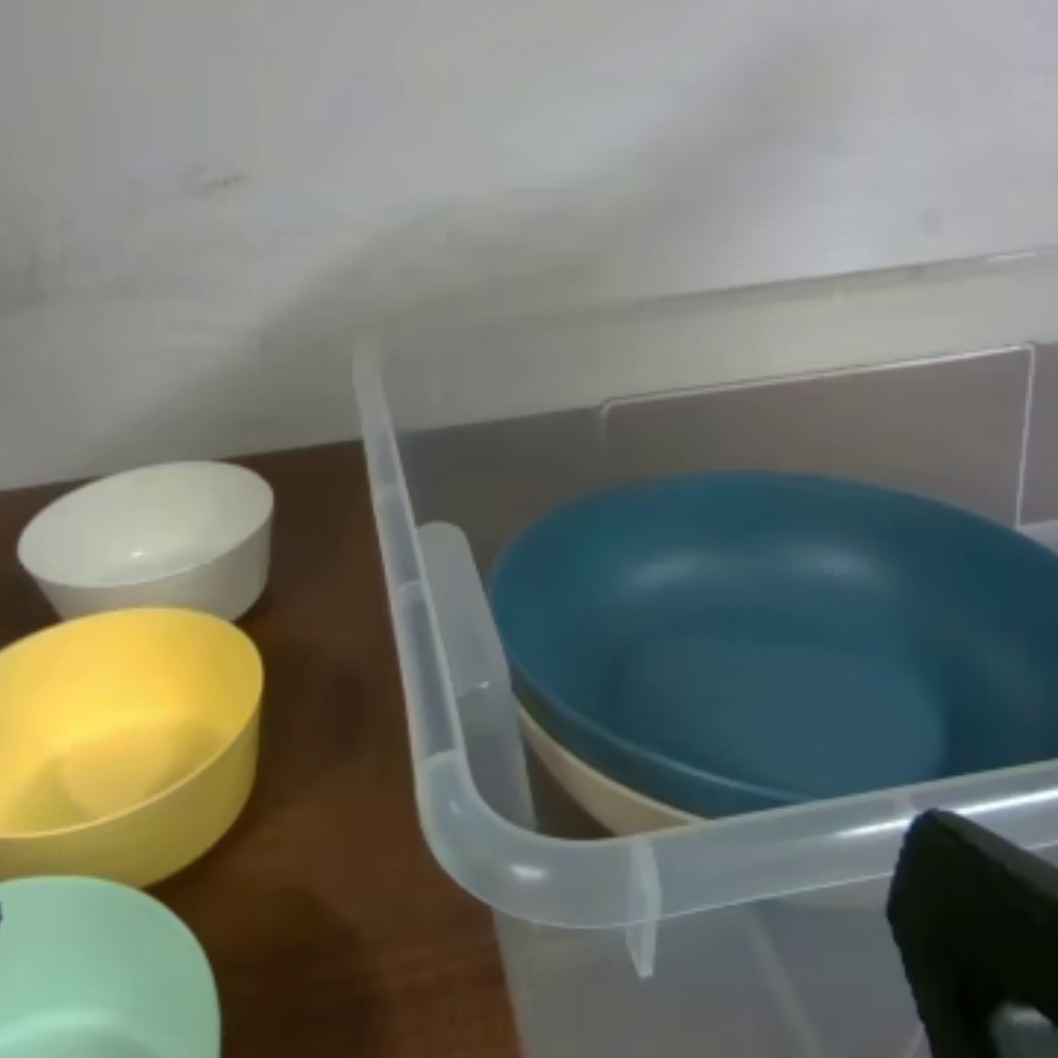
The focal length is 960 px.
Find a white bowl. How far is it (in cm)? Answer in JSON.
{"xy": [148, 539], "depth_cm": 49.9}
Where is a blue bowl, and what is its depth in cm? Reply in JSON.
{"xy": [794, 636], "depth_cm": 36.5}
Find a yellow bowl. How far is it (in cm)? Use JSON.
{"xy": [83, 747], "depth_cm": 37.3}
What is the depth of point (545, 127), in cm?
56.7
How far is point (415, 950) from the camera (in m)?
0.286
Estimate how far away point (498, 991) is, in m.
0.272
